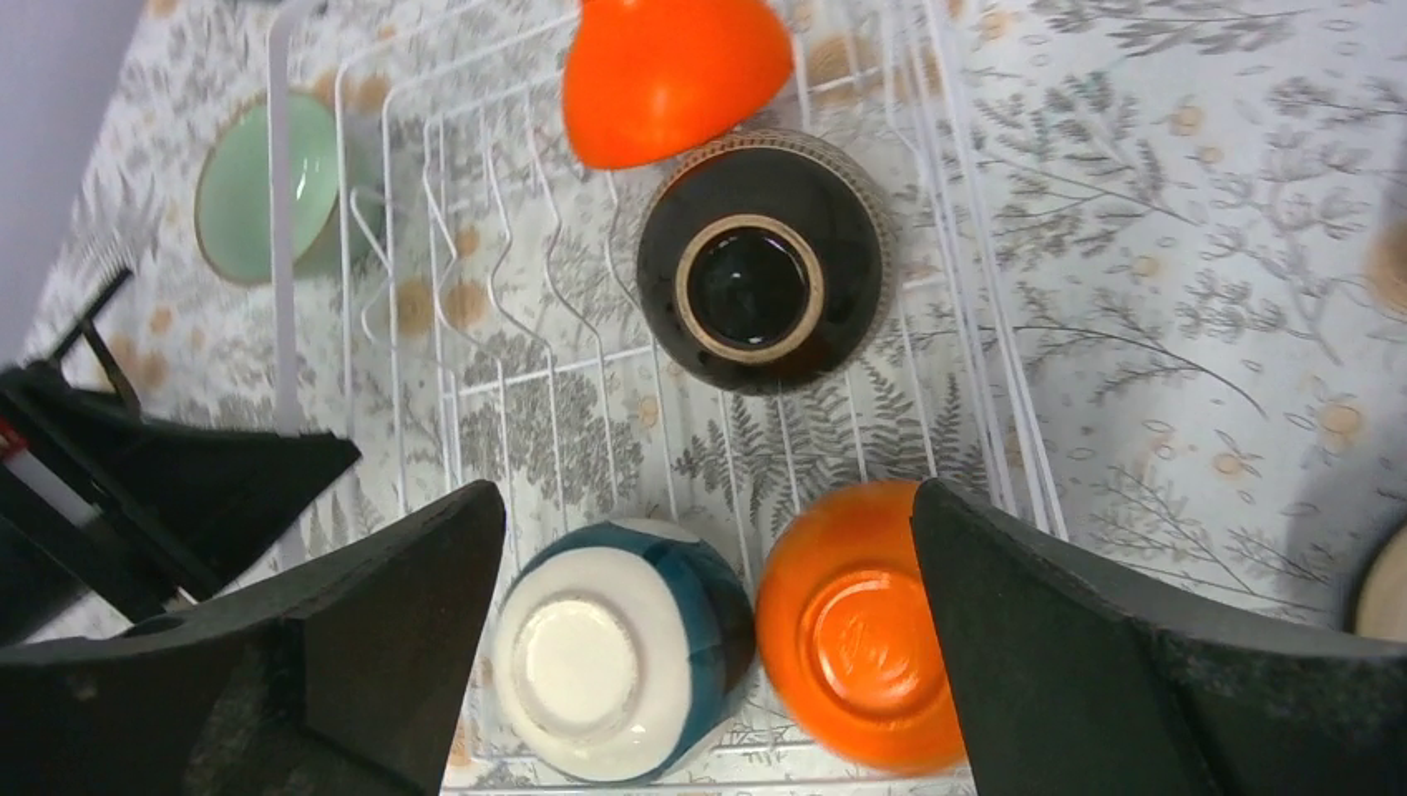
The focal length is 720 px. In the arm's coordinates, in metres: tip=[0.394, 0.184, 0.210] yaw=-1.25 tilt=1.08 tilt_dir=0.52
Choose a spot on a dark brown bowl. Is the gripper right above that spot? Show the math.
Dark brown bowl: pixel (764, 266)
Spot straight below the gripper: (836, 510)
Gap right in the image ≈ -0.014 m
Gap up in the image ≈ 0.086 m
Image right, in the arm's axes = (cos(yaw), sin(yaw)) = (cos(-1.25), sin(-1.25)) = (0.315, -0.949)
Image up, in the arm's axes = (-sin(yaw), cos(yaw)) = (0.949, 0.315)
Move = gap right × image right + gap up × image up = -0.014 × (0.315, -0.949) + 0.086 × (0.949, 0.315) = (0.077, 0.040) m
Goal = tip + move = (0.394, 0.184) + (0.077, 0.040) = (0.471, 0.224) m
Length of the move = √(0.077² + 0.040²) = 0.087 m
Lined up (within 0.02 m)? 0.087 ≥ 0.02, so no
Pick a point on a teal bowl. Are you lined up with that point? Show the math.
Teal bowl: pixel (621, 647)
Spot straight below the gripper: (836, 510)
Gap right in the image ≈ -0.079 m
Gap up in the image ≈ -0.051 m
Image right, in the arm's axes = (cos(yaw), sin(yaw)) = (cos(-1.25), sin(-1.25)) = (0.315, -0.949)
Image up, in the arm's axes = (-sin(yaw), cos(yaw)) = (0.949, 0.315)
Move = gap right × image right + gap up × image up = -0.079 × (0.315, -0.949) + (-0.051) × (0.949, 0.315) = (-0.073, 0.059) m
Goal = tip + move = (0.394, 0.184) + (-0.073, 0.059) = (0.321, 0.243) m
Length of the move = √((-0.073)² + 0.059²) = 0.094 m
Lined up (within 0.02 m)? 0.094 ≥ 0.02, so no
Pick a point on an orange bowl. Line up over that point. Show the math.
Orange bowl: pixel (855, 622)
Spot straight below the gripper: (836, 510)
Gap right in the image ≈ 0.009 m
Gap up in the image ≈ -0.040 m
Image right, in the arm's axes = (cos(yaw), sin(yaw)) = (cos(-1.25), sin(-1.25)) = (0.315, -0.949)
Image up, in the arm's axes = (-sin(yaw), cos(yaw)) = (0.949, 0.315)
Move = gap right × image right + gap up × image up = 0.009 × (0.315, -0.949) + (-0.040) × (0.949, 0.315) = (-0.035, -0.021) m
Goal = tip + move = (0.394, 0.184) + (-0.035, -0.021) = (0.359, 0.163) m
Length of the move = √((-0.035)² + (-0.021)²) = 0.041 m
Lined up before moving (within 0.02 m)? 0.041 ≥ 0.02, so no
